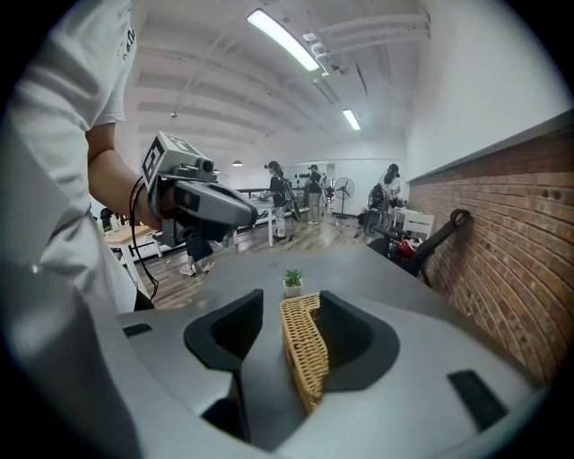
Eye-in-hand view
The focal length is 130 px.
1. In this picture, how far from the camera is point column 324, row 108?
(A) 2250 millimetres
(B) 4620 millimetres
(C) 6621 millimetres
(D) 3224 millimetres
(D) 3224 millimetres
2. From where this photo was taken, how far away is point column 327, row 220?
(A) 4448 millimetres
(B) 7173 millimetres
(A) 4448 millimetres
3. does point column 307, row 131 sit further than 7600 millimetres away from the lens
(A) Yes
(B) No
(B) No
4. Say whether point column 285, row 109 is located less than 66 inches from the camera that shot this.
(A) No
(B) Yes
(A) No
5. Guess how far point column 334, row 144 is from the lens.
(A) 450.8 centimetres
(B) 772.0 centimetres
(A) 450.8 centimetres
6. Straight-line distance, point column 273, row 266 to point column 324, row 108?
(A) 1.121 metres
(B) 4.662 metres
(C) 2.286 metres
(B) 4.662 metres
